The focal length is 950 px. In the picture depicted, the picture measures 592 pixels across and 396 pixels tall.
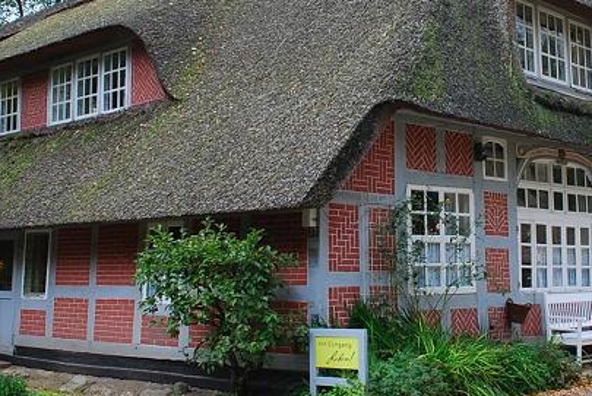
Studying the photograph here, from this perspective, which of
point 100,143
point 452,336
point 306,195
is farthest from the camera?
point 100,143

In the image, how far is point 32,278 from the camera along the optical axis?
1594 cm

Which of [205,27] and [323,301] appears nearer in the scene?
[323,301]

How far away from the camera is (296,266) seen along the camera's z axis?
11.4m

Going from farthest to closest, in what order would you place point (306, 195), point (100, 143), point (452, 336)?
point (100, 143)
point (452, 336)
point (306, 195)

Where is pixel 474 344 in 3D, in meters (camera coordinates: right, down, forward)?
(2.20, 1.81, 11.60)

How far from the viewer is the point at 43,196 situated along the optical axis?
47.4 feet

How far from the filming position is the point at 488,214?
1341 centimetres

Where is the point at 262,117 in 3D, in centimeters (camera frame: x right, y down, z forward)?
(-42, -102, 1216)

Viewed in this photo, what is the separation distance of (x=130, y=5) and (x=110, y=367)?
271 inches

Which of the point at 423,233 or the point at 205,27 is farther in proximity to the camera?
the point at 205,27

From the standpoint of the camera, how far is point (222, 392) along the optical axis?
12.1 m

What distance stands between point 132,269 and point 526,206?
585 cm

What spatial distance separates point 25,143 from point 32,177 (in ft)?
5.98

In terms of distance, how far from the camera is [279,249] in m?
11.6

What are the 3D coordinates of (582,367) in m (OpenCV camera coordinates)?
(4.12, 2.45, 13.36)

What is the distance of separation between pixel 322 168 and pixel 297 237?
1487mm

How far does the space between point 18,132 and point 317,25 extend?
6857mm

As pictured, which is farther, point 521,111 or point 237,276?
point 521,111

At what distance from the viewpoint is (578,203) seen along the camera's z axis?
15.2m

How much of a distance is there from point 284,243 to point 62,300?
496 centimetres

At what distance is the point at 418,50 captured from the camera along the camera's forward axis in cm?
1148

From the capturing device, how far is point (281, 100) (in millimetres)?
12309
